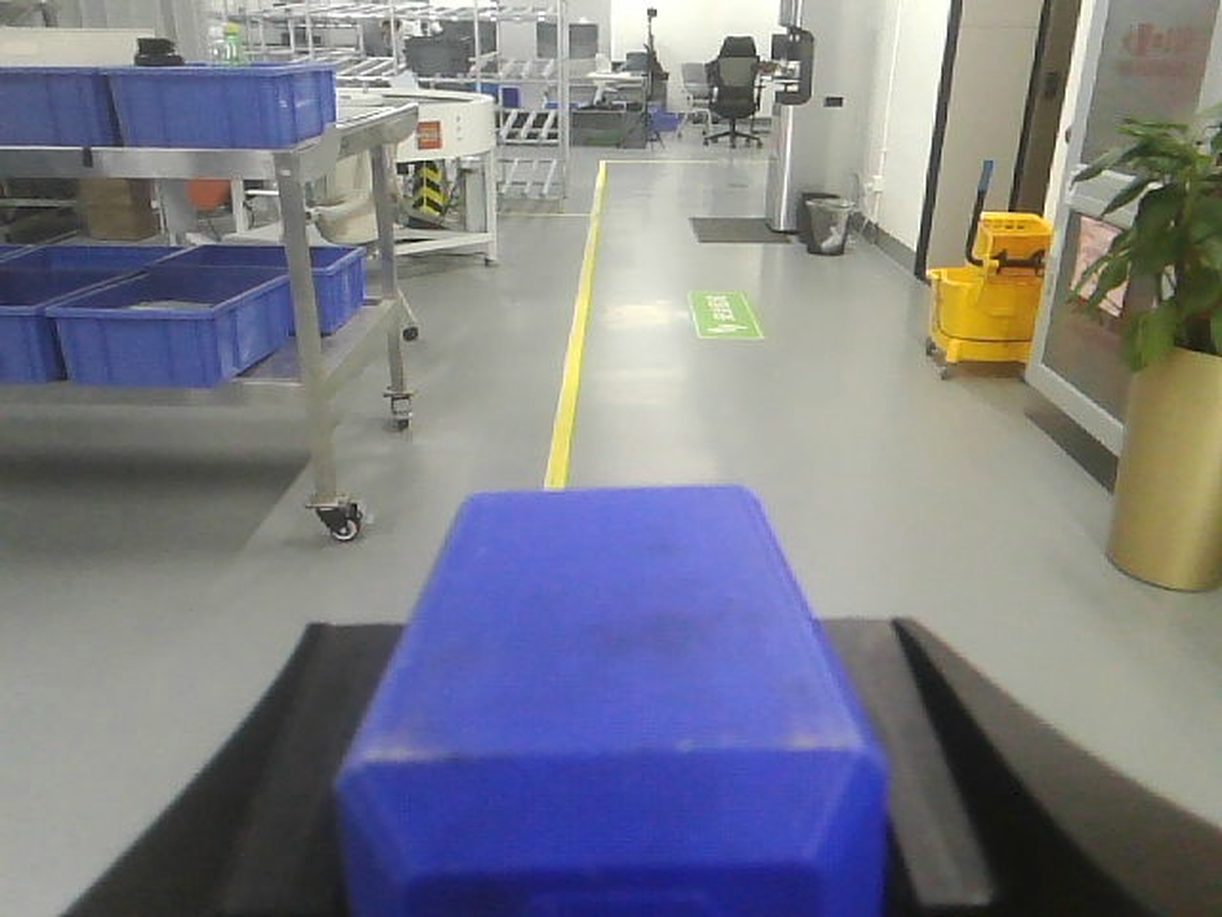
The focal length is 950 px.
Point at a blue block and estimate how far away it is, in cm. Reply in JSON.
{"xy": [613, 726], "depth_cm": 7.4}
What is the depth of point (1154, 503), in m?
2.001
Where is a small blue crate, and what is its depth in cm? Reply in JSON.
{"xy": [256, 106], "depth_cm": 185.8}
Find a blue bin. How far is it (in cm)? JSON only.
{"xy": [52, 106], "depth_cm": 186.0}
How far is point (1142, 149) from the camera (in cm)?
181.4
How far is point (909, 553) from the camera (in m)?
2.135
